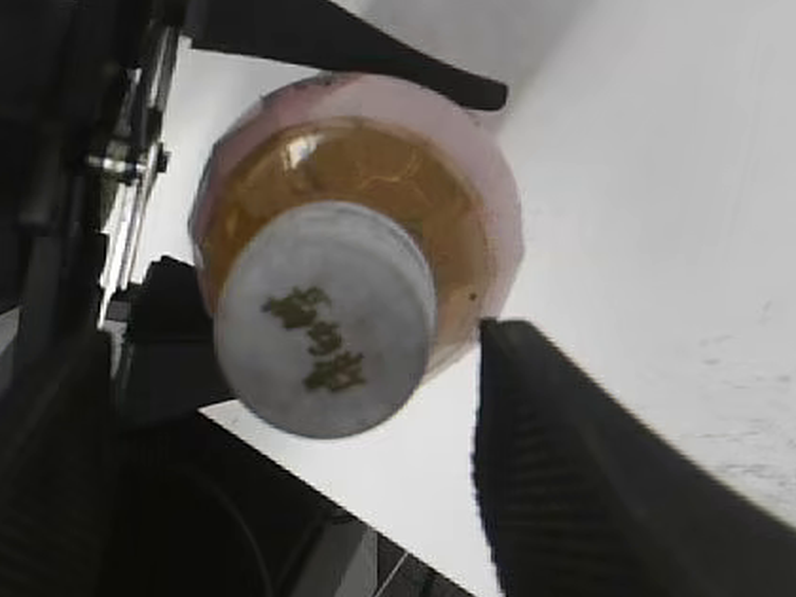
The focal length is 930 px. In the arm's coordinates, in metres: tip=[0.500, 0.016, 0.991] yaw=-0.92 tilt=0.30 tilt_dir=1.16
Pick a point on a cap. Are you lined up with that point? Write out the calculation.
Cap: pixel (321, 319)
Going straight down, the gripper lands at: (297, 395)
Offset right in the image: about 0.004 m
Offset up in the image: about 0.010 m
Image right, in the arm's axes = (cos(yaw), sin(yaw)) = (cos(-0.92), sin(-0.92)) = (0.606, -0.796)
Image up, in the arm's axes = (-sin(yaw), cos(yaw)) = (0.796, 0.606)
Move = offset right * image right + offset up * image up = 0.004 * (0.606, -0.796) + 0.010 * (0.796, 0.606) = (0.010, 0.003) m
Target = tip + move = (0.500, 0.016) + (0.010, 0.003) = (0.510, 0.019) m
Distance to move = sqrt(0.010^2 + 0.003^2) = 0.010 m
Lined up (within 0.02 m)? 0.010 < 0.02, so yes
